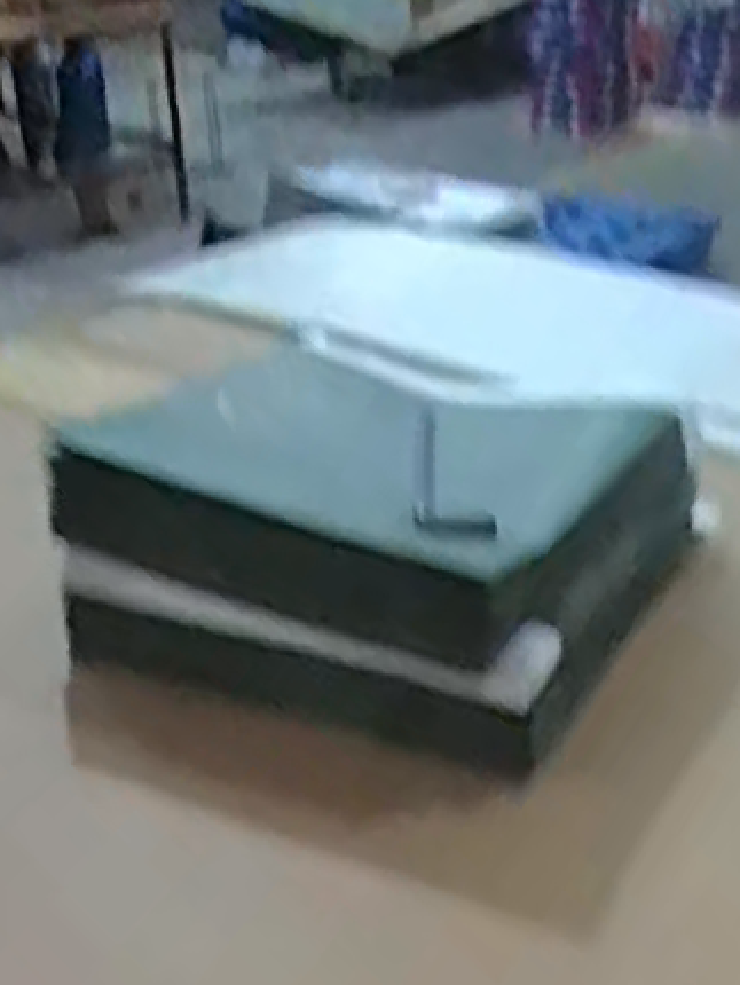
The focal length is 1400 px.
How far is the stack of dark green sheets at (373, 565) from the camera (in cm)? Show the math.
Opposite edges: (53, 441), (688, 549)
Real size ≈ 41.6 cm
Size in the image = √((688 − 53)² + (549 − 441)²) = 644 px
Distance from the camera = focal length × real size ÷ size in the image = 1400 × 41.6 ÷ 644 = 90.4 cm
